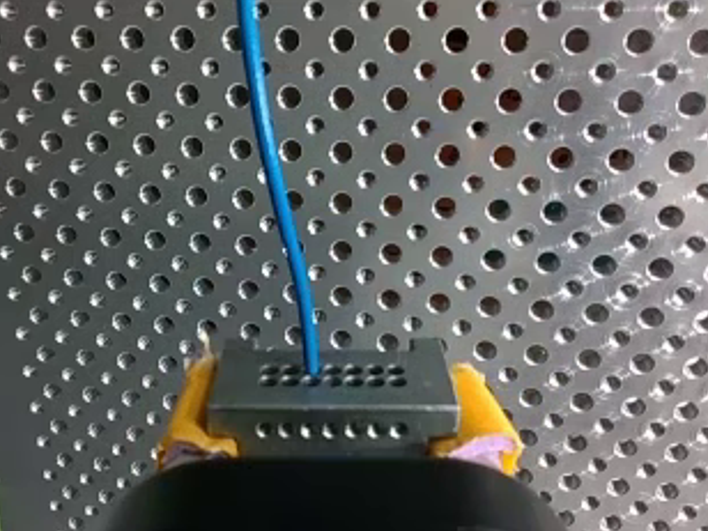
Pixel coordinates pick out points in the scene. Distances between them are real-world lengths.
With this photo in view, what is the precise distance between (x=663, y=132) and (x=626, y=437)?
0.127 m

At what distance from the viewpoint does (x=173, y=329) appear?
12.07 inches

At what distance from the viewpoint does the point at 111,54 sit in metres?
0.266

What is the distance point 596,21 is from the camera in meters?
0.240

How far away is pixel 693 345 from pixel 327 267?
146mm

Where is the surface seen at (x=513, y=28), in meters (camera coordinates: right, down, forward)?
(0.055, -0.081, 0.244)

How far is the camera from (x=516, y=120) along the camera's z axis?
0.255 meters

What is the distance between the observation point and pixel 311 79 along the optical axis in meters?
0.259

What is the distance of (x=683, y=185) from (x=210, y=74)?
17.8 cm

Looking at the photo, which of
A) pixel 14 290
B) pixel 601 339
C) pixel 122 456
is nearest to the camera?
pixel 601 339

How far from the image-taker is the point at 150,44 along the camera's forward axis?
263mm

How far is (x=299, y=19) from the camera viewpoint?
0.827 feet

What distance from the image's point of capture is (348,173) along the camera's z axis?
27.0cm

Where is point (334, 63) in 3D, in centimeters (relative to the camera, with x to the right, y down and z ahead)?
(-0.7, -7.4, 25.6)

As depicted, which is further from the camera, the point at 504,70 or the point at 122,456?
the point at 122,456

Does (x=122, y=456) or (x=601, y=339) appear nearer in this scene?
(x=601, y=339)

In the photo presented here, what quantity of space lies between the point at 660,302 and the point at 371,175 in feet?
0.398

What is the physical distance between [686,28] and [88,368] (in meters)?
0.279

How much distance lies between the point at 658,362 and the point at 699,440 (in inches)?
1.61

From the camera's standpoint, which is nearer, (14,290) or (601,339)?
(601,339)

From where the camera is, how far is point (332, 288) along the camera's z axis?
0.946ft

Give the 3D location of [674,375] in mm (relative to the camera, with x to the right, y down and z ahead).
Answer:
(127, 44, 282)

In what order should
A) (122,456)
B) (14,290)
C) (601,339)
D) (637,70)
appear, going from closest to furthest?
1. (637,70)
2. (601,339)
3. (14,290)
4. (122,456)
